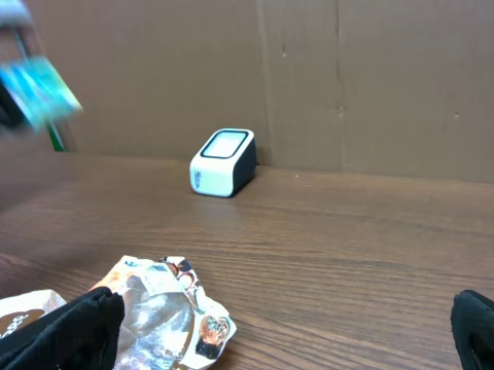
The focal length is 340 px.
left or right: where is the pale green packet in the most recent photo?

left

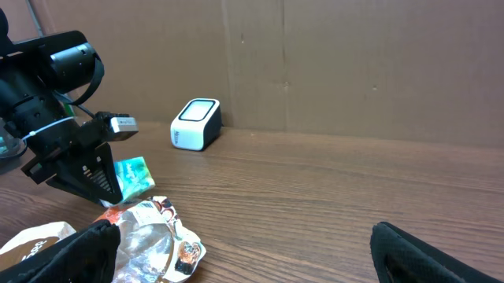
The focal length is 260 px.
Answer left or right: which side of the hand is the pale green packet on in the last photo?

left

